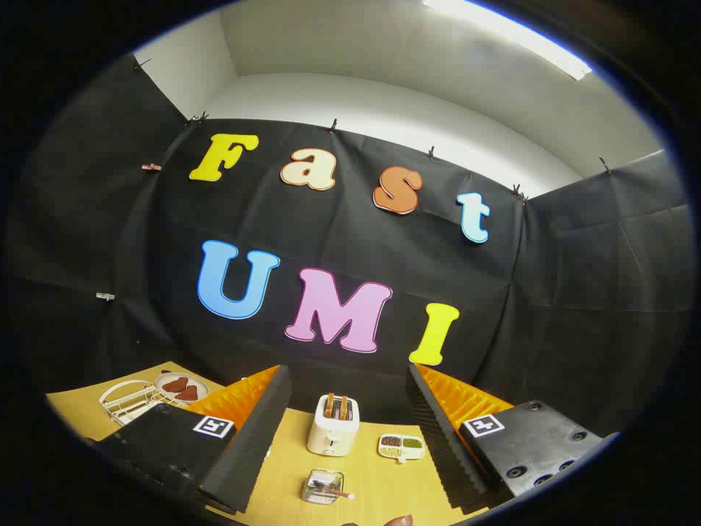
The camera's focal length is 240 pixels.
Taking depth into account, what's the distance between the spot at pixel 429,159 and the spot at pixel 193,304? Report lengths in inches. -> I'd say 53.0in.
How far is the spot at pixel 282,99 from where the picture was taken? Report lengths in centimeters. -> Roughly 121.2cm from the viewpoint.
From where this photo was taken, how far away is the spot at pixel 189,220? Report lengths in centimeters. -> Its depth is about 86.2cm.
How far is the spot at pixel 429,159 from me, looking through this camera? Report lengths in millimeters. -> I'd say 1093mm.
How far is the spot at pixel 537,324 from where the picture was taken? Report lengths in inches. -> 31.1in or so.
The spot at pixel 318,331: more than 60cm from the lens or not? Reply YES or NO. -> YES
